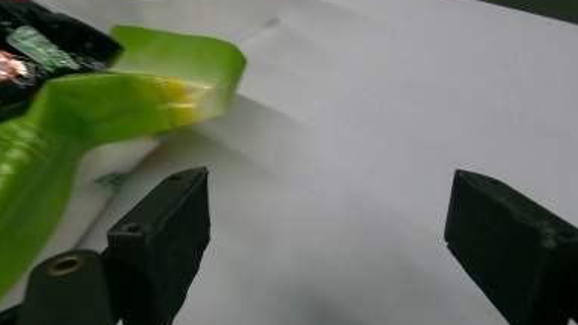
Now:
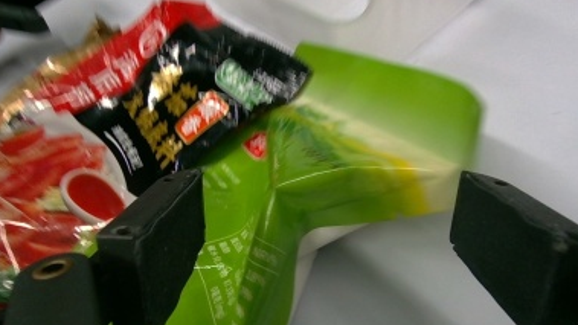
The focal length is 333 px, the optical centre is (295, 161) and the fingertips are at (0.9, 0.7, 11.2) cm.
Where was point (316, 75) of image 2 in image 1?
[127, 51]
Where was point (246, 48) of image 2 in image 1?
[52, 21]
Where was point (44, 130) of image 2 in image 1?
out of view
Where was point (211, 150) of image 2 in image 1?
out of view
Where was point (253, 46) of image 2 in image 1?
[61, 21]
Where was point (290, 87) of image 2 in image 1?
[98, 59]
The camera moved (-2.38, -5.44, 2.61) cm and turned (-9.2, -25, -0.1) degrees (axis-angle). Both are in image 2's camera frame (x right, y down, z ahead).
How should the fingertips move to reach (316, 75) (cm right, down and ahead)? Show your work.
In image 1: (127, 51)
Lens distortion: small
Corrected for the turn = (127, 51) rotated by (9.2, 25, 0.1) degrees = (280, 4)
Parallax in y = 4 − 75 = -71 px
Pixels from centre = 4 − 161 = -157 px
Depth = (focal length × move down − pixels from centre × move ahead) ÷ parallax = (333 × (-5.44) − (-157) × 2.61) ÷ (-71) = (-1811.52 − (-409.77)) ÷ (-71) = -1401.75 ÷ (-71) = 19.7 cm
Right of the camera = (x − centre x) × depth ÷ focal length = (316 − 295) × 19.7 ÷ 333 = 1.2 cm
Down from the camera = (y − centre y) × depth ÷ focal length = (75 − 161) × 19.7 ÷ 333 = -5.1 cm
From the fingertips = (right, down, depth) − fingertips = (1.2, -5.1, 19.7) − (0.9, 0.7, 11.2) = (0.3, -5.8, 8.5) cm
Would closing now pinch that exact spot? no
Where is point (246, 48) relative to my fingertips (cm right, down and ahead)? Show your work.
In image 1: (52, 21)
Lens distortion: small
Corrected for the turn = (52, 21) rotated by (9.2, 25, 0.1) degrees = (220, -14)
Parallax in y = -14 − 48 = -62 px
Pixels from centre = -14 − 161 = -175 px
Depth = (focal length × move down − pixels from centre × move ahead) ÷ parallax = (333 × (-5.44) − (-175) × 2.61) ÷ (-62) = (-1811.52 − (-456.75)) ÷ (-62) = -1354.77 ÷ (-62) = 21.9 cm
Right of the camera = (x − centre x) × depth ÷ focal length = (246 − 295) × 21.9 ÷ 333 = -3.2 cm
Down from the camera = (y − centre y) × depth ÷ focal length = (48 − 161) × 21.9 ÷ 333 = -7.4 cm
From the fingertips = (right, down, depth) − fingertips = (-3.2, -7.4, 21.9) − (0.9, 0.7, 11.2) = (-4.1, -8.1, 10.7) cm
Would closing now pinch that exact spot? no
